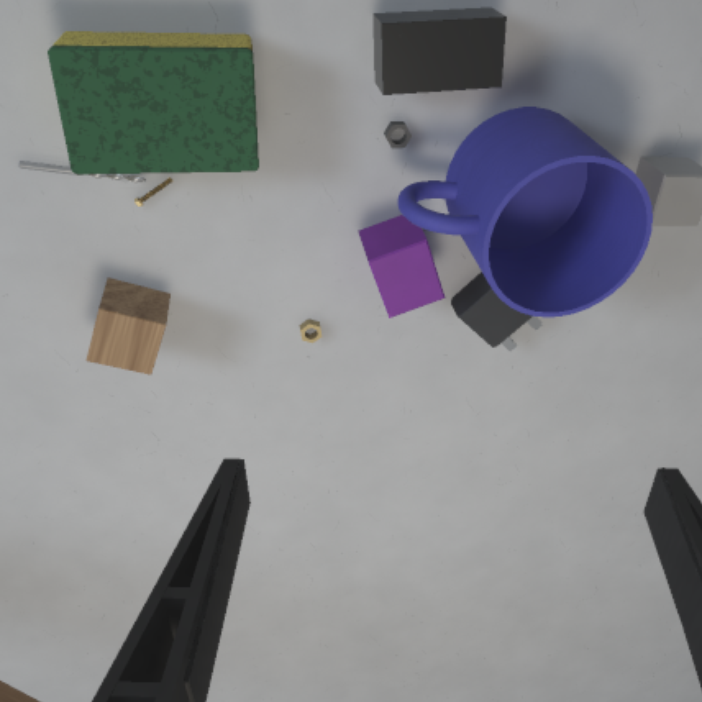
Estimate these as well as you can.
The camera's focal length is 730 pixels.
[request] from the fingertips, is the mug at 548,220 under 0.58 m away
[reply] Yep.
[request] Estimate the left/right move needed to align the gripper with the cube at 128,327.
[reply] 15.8 cm left.
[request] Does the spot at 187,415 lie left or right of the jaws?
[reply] Left.
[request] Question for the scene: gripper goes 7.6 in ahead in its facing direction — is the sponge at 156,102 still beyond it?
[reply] Yep.
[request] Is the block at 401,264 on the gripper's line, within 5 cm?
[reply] Nope.
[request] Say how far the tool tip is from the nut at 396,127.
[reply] 30.3 cm.
